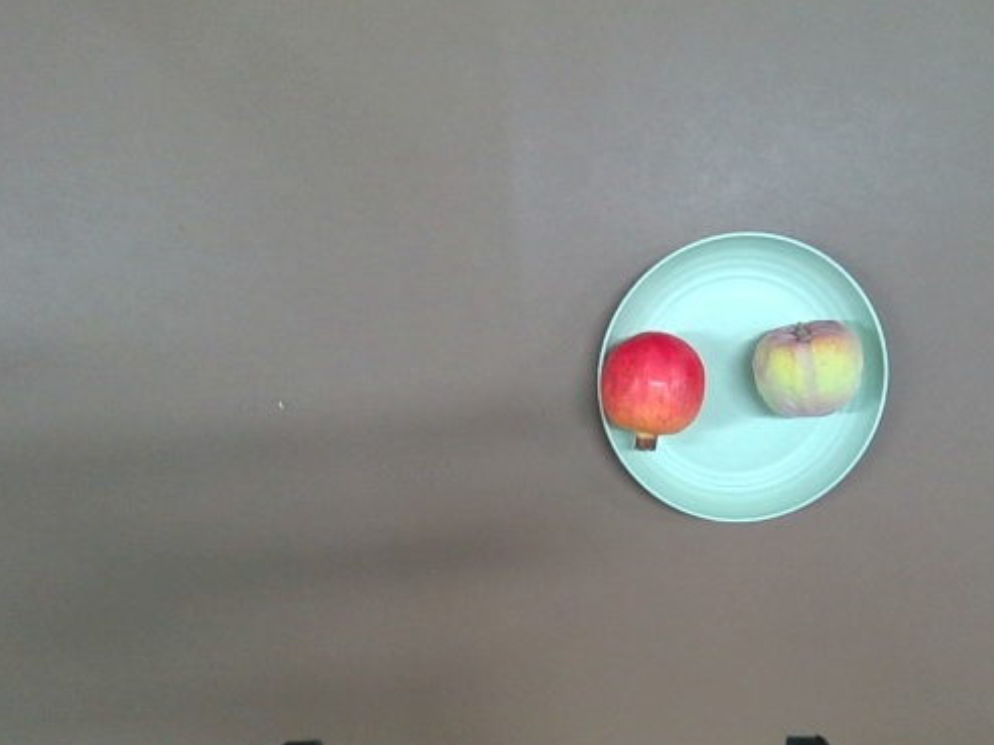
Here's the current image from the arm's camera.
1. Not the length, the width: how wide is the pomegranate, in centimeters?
About 7.9 centimeters.
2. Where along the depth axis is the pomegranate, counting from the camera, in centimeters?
About 55.2 centimeters.
